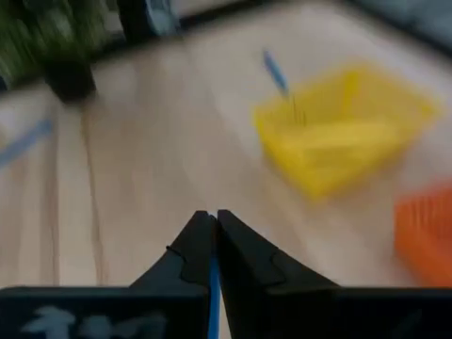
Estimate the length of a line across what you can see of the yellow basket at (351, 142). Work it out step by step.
Actual size ≈ 11.7 cm
Edges: (328, 76), (371, 170)
Apparent size = sqrt((371 - 328)^2 + (170 - 76)^2) = 103 px
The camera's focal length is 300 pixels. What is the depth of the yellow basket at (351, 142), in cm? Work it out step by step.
Depth = focal length * actual size / apparent size = 300 * 11.7 / 103 = 34.1 cm
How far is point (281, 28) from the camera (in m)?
0.538
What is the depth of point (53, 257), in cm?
32.0
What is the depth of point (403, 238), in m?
0.233
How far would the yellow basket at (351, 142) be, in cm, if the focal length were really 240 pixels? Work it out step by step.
Depth = focal length * actual size / apparent size = 240 * 11.7 / 103 = 27.3 cm
